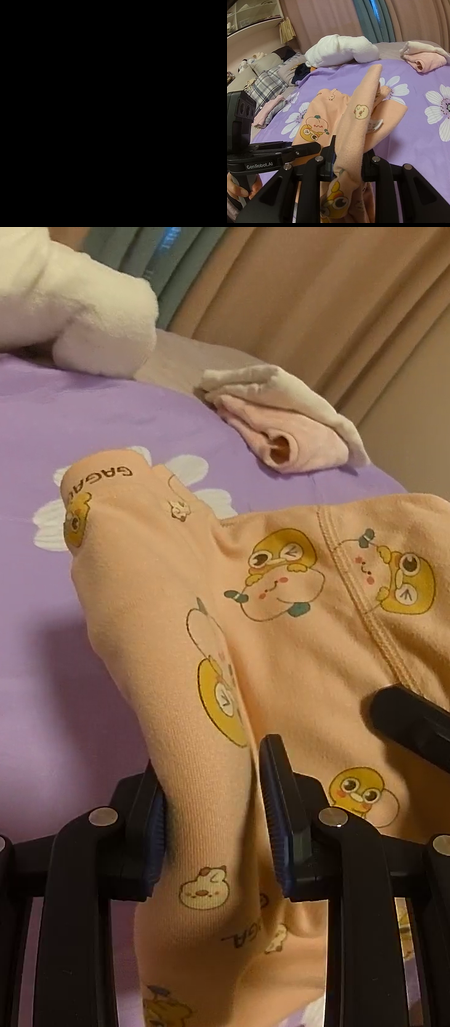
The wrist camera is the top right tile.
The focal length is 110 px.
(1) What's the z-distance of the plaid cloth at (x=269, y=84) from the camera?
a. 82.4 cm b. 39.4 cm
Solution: a.
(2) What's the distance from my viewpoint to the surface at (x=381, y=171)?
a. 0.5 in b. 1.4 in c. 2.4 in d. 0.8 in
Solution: c.
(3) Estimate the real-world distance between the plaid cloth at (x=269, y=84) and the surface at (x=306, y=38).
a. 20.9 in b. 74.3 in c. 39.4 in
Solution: c.
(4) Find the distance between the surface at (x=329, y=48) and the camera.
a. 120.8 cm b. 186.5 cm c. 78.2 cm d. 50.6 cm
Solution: d.
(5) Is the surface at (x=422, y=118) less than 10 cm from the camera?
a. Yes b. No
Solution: b.
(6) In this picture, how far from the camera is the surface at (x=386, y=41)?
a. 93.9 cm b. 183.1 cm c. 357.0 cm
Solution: a.
